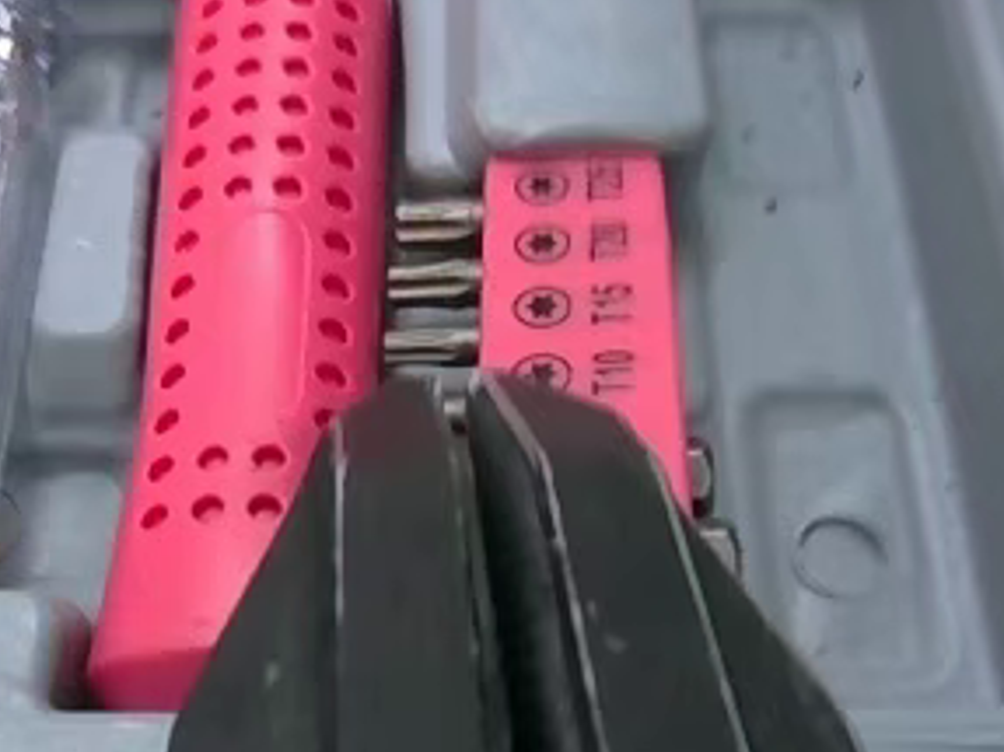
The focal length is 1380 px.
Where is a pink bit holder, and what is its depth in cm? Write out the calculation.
Pixel: (596, 285)
Edges: (479, 341), (678, 325)
Apparent span = sqrt((678 - 479)^2 + (341 - 325)^2) = 200 px
Physical span ≈ 1.7 cm
Distance from the camera = focal length * physical span / apparent span = 1380 * 1.7 / 200 = 11.7 cm
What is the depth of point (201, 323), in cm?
11.8
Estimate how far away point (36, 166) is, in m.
0.14
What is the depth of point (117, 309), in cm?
12.7
